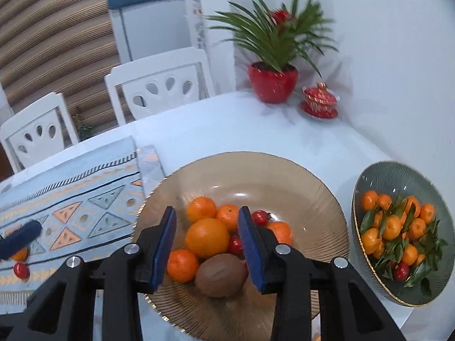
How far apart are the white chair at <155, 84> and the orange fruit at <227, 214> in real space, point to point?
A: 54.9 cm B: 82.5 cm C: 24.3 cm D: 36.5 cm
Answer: A
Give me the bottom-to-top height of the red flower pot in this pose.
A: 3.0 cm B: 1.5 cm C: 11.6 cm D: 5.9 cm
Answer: C
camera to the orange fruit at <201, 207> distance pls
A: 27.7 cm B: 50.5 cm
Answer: A
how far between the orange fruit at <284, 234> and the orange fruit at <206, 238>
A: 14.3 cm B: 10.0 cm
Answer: B
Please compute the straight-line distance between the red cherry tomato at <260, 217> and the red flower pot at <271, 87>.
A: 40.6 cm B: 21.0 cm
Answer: A
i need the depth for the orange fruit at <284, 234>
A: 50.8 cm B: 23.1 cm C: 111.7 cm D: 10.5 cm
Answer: B
